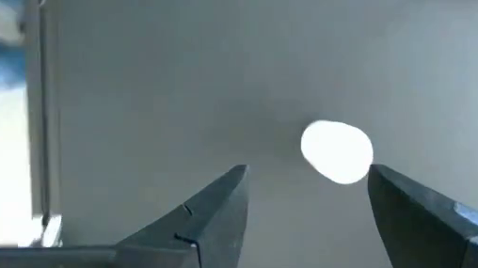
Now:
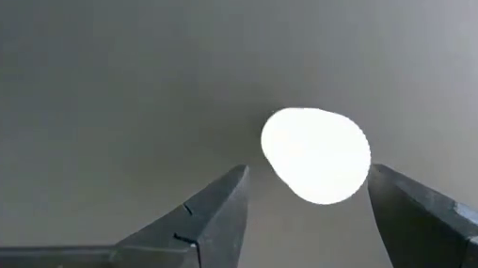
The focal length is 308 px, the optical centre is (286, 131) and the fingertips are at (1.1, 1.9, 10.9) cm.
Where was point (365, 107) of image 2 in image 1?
[378, 126]
